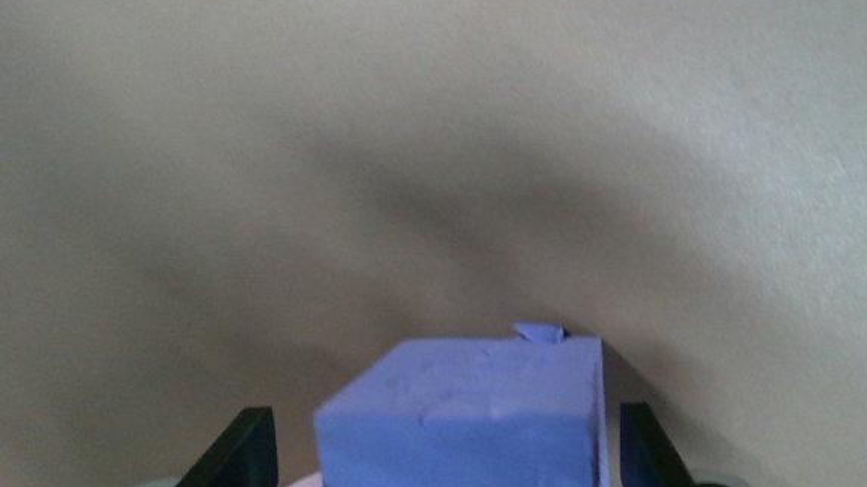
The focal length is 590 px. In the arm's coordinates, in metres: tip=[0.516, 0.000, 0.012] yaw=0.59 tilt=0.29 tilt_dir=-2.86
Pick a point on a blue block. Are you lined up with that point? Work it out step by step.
Blue block: at (465, 451)
Where the gripper would land: (449, 413)
Error right in the image ≈ 0.020 m
Error up in the image ≈ 0.012 m, after correcting for the viewing angle (in raw pixels, the point is below the landing spot)
Image right, in the arm's axes = (cos(yaw), sin(yaw)) = (cos(0.59), sin(0.59)) = (0.831, 0.556)
Image up, in the arm's axes = (-sin(yaw), cos(yaw)) = (-0.556, 0.831)
Move = error right × image right + error up × image up = 0.020 × (0.831, 0.556) + 0.012 × (-0.556, 0.831) = (0.010, 0.021) m
Target = tip + move = (0.516, 0.000) + (0.010, 0.021) = (0.526, 0.021) m
Length of the move = √(0.010² + 0.021²) = 0.023 m
Lined up (within 0.02 m)? 0.023 ≥ 0.02, so no
